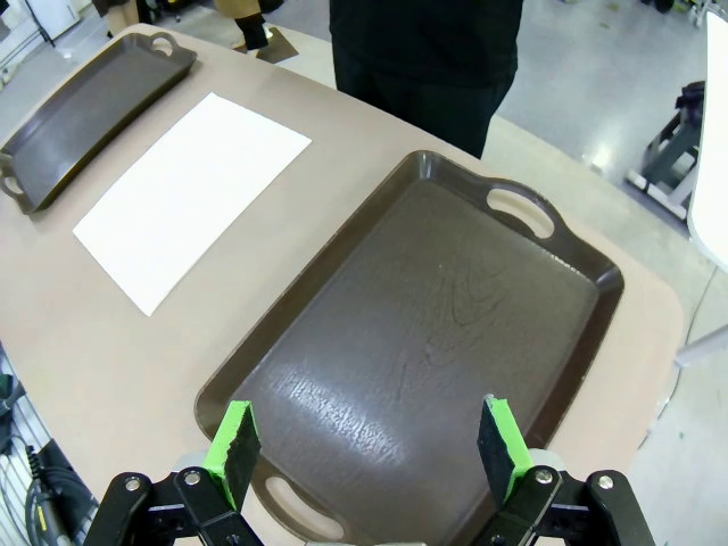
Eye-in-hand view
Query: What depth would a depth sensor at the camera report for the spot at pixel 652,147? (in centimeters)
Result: 166
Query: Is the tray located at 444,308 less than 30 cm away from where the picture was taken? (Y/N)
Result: N
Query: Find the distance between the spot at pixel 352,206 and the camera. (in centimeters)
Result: 45
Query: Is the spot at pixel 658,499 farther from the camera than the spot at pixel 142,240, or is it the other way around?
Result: spot at pixel 658,499
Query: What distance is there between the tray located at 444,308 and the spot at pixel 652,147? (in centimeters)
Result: 202
